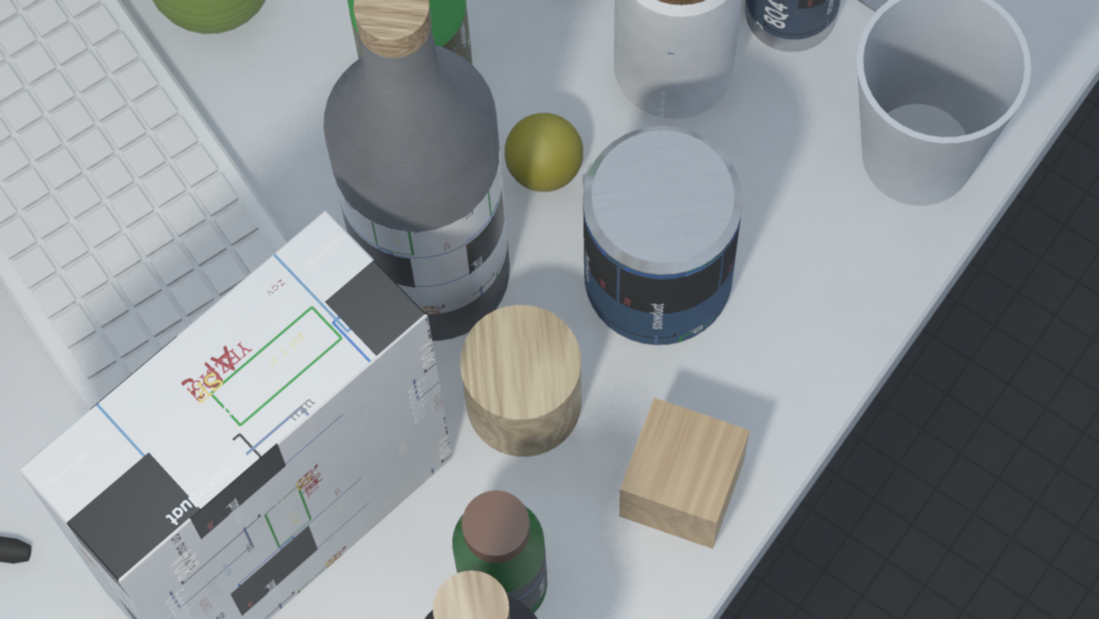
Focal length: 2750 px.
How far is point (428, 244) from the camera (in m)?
1.24
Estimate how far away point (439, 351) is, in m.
1.36
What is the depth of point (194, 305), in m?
1.35
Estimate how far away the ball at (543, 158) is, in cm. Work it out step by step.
Actual size ~ 3.9 cm
Opposite edges: (543, 112), (543, 192)
Size in the image = 192 - 112 = 80 px
Depth = focal length * actual size / size in the image = 2750 * 3.9 / 80 = 134.1 cm
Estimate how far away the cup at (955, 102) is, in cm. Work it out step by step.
Actual size ~ 7.6 cm
Opposite edges: (859, 102), (1020, 102)
Size in the image = 1020 - 859 = 161 px
Depth = focal length * actual size / size in the image = 2750 * 7.6 / 161 = 129.8 cm
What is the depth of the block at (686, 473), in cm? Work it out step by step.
Actual size ~ 5.0 cm
Opposite edges: (633, 455), (733, 490)
Size in the image = sqrt((733 - 633)**2 + (490 - 455)**2) = 106 px
Depth = focal length * actual size / size in the image = 2750 * 5.0 / 106 = 129.7 cm
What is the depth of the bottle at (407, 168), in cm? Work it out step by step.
Actual size ~ 7.4 cm
Opposite edges: (333, 176), (500, 160)
Size in the image = sqrt((500 - 333)**2 + (176 - 160)**2) = 168 px
Depth = focal length * actual size / size in the image = 2750 * 7.4 / 168 = 121.1 cm
